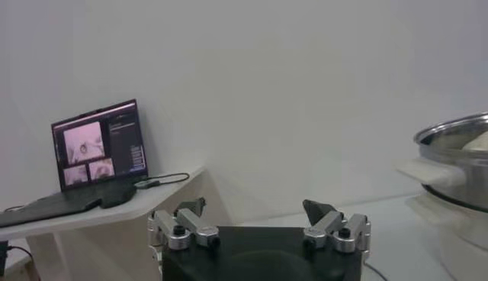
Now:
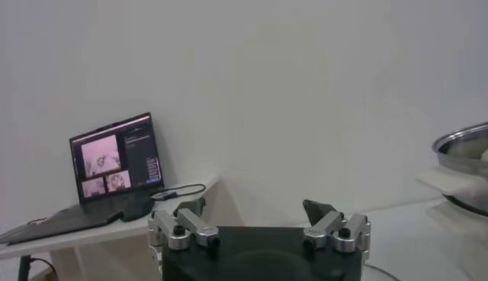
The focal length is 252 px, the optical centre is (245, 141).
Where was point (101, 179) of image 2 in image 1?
[83, 166]
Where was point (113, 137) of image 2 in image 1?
[96, 123]
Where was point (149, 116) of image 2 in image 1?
[135, 103]
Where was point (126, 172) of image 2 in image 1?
[110, 160]
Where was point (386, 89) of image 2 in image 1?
[374, 83]
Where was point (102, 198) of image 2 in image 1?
[84, 186]
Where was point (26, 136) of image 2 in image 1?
[4, 120]
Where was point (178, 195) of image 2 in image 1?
[160, 183]
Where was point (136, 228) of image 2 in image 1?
[115, 215]
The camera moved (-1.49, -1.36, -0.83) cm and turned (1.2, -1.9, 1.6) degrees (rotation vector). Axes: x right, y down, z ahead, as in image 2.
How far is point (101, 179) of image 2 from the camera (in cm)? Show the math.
In image 1: (83, 166)
Lens distortion: small
With the camera's turn undone = (83, 166) rotated by (-1.2, 1.9, -1.6) degrees = (95, 175)
Disparity in x = 95 - 101 = -6 px, too small to triangulate
Estimated depth ~ 90.0 cm
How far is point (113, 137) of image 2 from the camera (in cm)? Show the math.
In image 1: (96, 123)
Lens distortion: small
With the camera's turn undone = (96, 123) rotated by (-1.2, 1.9, -1.6) degrees = (107, 133)
Disparity in x = 107 - 113 = -6 px, too small to triangulate
Estimated depth ~ 88.5 cm
